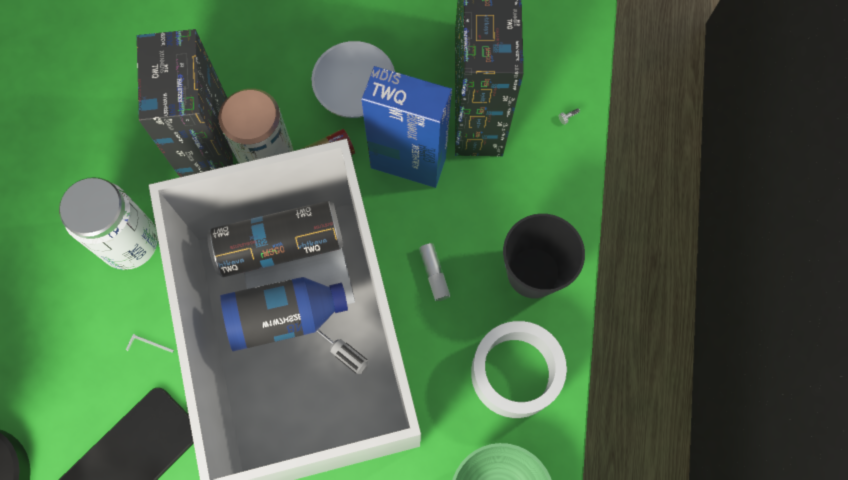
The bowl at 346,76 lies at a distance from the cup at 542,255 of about 32.9 cm.
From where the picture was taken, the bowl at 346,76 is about 106.9 cm away.
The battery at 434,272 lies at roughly 98.1 cm from the camera.
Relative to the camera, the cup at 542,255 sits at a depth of 100.3 cm.
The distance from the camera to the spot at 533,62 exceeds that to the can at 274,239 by 20.4 cm.
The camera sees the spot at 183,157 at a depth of 96.5 cm.
